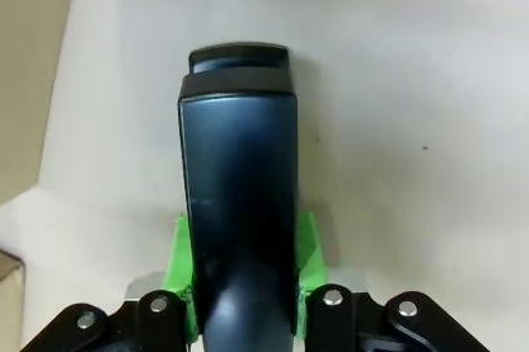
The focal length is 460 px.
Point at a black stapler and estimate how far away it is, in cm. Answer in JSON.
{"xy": [239, 186], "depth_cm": 10.9}
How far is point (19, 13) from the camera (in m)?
0.14
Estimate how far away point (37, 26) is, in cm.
14.9
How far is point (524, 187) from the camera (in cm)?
14.5
